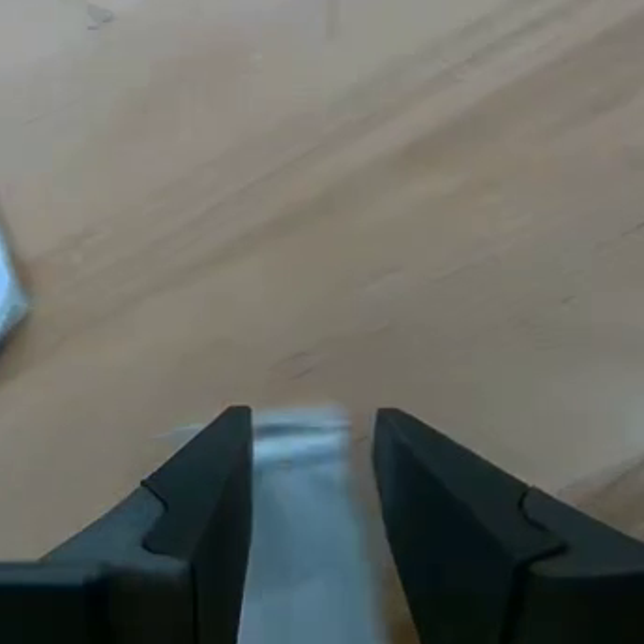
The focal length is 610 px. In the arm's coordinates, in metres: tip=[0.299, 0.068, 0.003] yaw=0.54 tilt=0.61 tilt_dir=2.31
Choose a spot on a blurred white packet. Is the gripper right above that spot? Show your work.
Blurred white packet: at (298, 498)
Spot straight below the gripper: (322, 441)
Offset right in the picture ≈ -0.005 m
Offset up in the picture ≈ -0.010 m
Picture right, in the arm's axes = (cos(yaw), sin(yaw)) = (cos(0.54), sin(0.54)) = (0.858, 0.514)
Picture up, in the arm's axes = (-sin(yaw), cos(yaw)) = (-0.514, 0.858)
Move = offset right × picture right + offset up × picture up = -0.005 × (0.858, 0.514) + (-0.010) × (-0.514, 0.858) = (0.001, -0.011) m
Goal = tip + move = (0.299, 0.068) + (0.001, -0.011) = (0.300, 0.057) m
Length of the move = √(0.001² + (-0.011)²) = 0.011 m
Lined up (within 0.02 m)? 0.011 < 0.02, so yes
